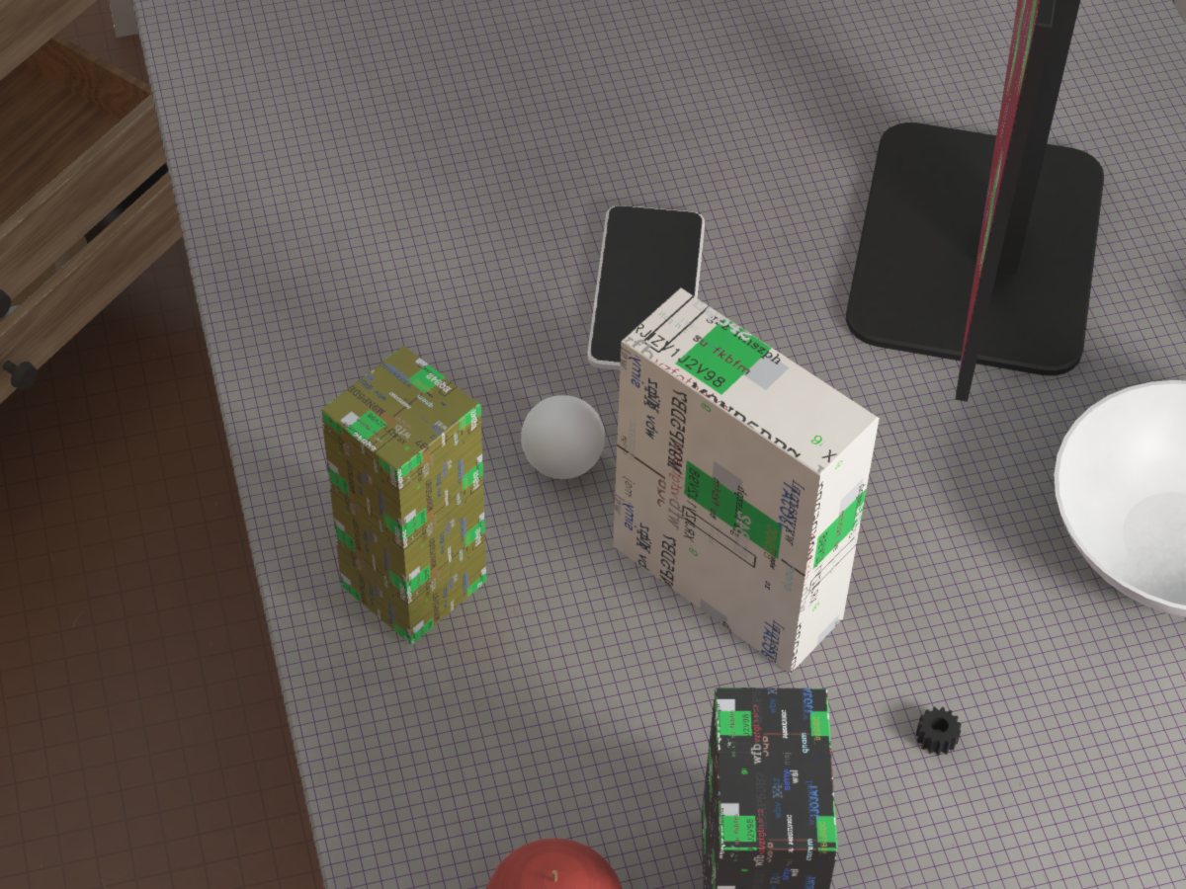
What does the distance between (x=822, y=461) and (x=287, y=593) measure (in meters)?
0.40

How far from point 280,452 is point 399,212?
0.766 ft

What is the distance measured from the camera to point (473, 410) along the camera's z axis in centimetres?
148.9

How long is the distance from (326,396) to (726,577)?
1.094 ft

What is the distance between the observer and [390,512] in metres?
1.50

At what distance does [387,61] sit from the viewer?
6.345 feet

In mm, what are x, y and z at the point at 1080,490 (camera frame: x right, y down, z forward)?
(328, 31, 1668)

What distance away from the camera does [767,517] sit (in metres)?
1.50

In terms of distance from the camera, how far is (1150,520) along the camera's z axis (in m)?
1.68

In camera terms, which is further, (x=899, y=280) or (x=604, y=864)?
(x=899, y=280)

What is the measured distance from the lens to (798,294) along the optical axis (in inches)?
70.82

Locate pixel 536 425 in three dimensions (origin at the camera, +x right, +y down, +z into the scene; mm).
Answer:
(-38, -13, 1662)

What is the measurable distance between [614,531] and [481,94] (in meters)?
0.43

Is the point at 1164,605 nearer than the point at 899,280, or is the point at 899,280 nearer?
the point at 1164,605

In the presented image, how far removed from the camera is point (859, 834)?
5.048ft

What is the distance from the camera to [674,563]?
5.313 feet

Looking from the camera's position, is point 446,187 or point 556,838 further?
point 446,187
